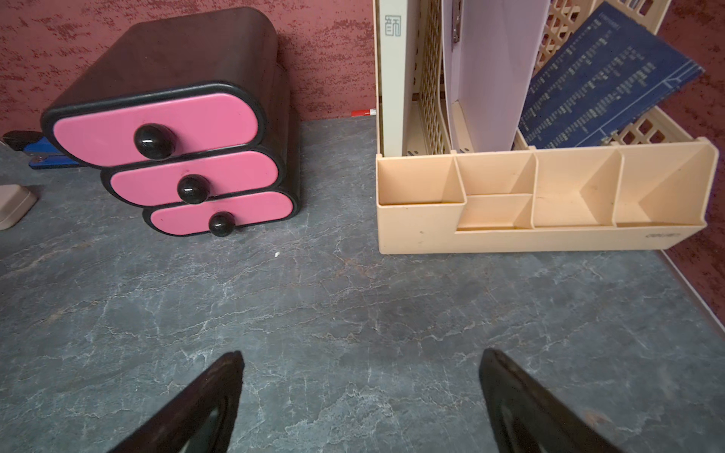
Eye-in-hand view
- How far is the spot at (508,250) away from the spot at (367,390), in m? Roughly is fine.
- 0.21 m
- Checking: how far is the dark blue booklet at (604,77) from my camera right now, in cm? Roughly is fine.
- 26 cm
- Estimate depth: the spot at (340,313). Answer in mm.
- 283 mm
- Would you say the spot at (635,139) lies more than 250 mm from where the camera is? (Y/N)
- Y
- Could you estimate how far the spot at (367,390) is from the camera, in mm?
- 240 mm
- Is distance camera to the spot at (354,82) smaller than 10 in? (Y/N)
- N
